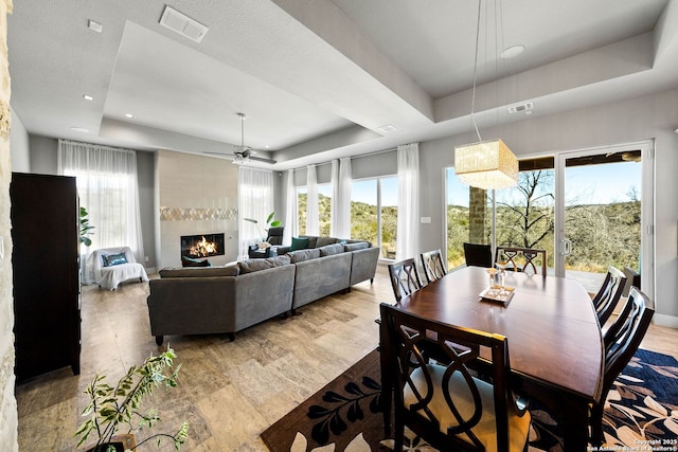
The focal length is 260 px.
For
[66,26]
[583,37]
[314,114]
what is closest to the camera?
[66,26]

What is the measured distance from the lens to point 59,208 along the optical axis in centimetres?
219

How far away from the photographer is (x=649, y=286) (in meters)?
3.20

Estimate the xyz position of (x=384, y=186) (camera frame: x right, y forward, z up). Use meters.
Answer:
(1.04, 5.98, 0.90)

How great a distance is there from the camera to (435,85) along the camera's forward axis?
11.7 feet

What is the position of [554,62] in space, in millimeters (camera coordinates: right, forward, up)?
(2500, 3012, 1892)

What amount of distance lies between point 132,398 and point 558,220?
4.86 metres

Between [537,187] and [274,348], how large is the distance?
4.31 meters

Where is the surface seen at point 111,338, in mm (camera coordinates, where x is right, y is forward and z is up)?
(-2507, 2865, -1239)

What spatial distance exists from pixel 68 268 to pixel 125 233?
407cm

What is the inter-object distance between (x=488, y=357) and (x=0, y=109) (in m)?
2.04

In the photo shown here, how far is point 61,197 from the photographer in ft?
7.20

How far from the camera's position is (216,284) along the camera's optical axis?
265 cm

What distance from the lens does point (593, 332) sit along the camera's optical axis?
139 centimetres

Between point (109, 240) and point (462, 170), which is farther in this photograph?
point (109, 240)

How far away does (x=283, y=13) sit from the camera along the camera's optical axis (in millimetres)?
1830

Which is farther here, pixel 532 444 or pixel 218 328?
pixel 218 328

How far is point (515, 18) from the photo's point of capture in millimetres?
2355

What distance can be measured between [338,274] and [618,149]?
405 cm

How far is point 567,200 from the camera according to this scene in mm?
3713

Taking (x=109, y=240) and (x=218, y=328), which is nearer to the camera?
(x=218, y=328)

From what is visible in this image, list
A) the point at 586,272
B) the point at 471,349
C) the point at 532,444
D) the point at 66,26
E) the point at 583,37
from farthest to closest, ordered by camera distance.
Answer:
1. the point at 586,272
2. the point at 583,37
3. the point at 66,26
4. the point at 532,444
5. the point at 471,349

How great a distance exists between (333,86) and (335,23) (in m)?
0.66
